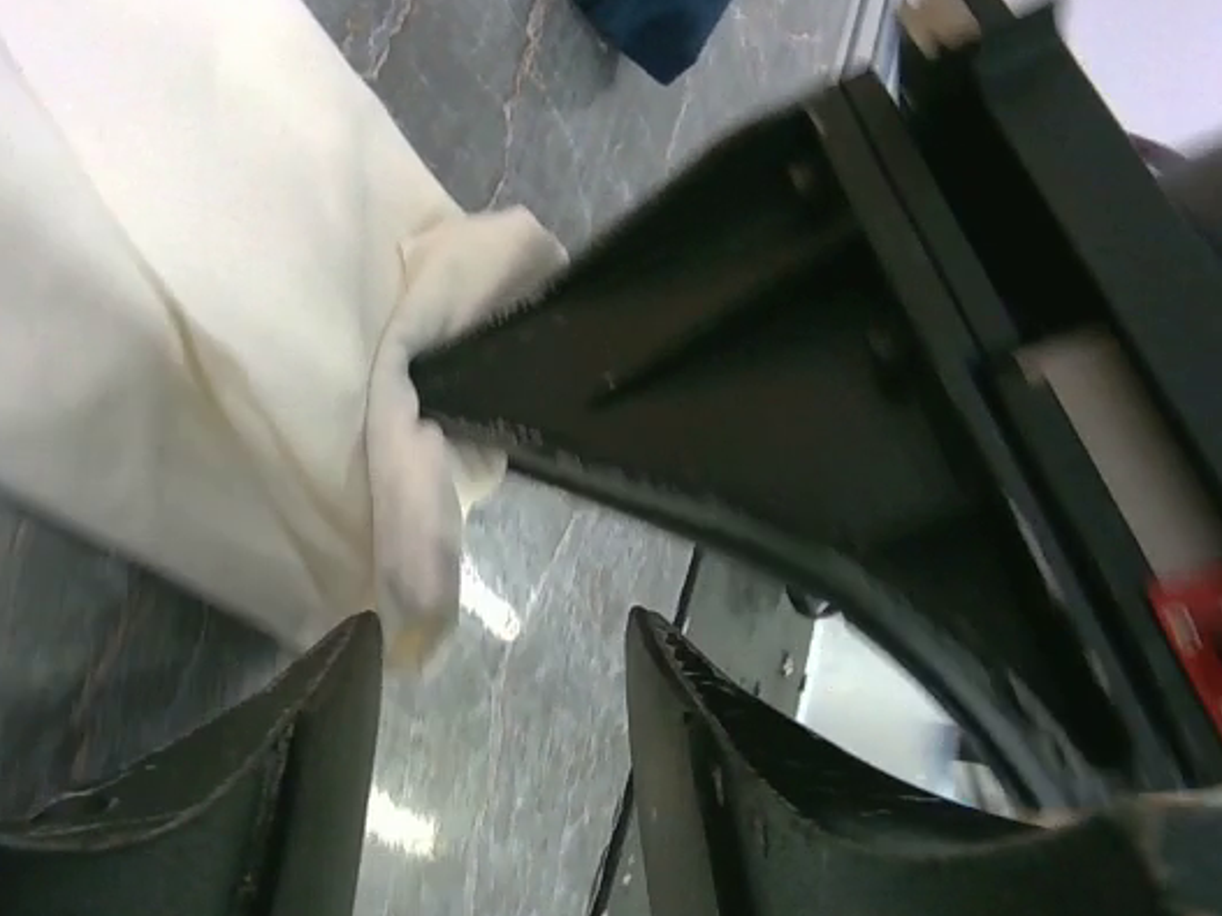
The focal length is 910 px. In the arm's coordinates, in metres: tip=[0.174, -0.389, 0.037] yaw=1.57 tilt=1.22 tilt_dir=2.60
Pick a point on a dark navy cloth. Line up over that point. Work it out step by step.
Dark navy cloth: pixel (655, 10)
Going straight down, the gripper lands at: (501, 637)
Offset right in the picture ≈ 0.075 m
Offset up in the picture ≈ 0.149 m
Picture right, in the arm's axes = (cos(yaw), sin(yaw)) = (cos(1.57), sin(1.57)) = (0.001, 1.000)
Picture up, in the arm's axes = (-sin(yaw), cos(yaw)) = (-1.000, 0.001)
Move = offset right * picture right + offset up * picture up = 0.075 * (0.001, 1.000) + 0.149 * (-1.000, 0.001) = (-0.149, 0.075) m
Target = tip + move = (0.174, -0.389) + (-0.149, 0.075) = (0.025, -0.314) m
Length of the move = sqrt((-0.149)^2 + 0.075^2) = 0.167 m
Lined up before moving (within 0.02 m)? 0.167 >= 0.02, so no
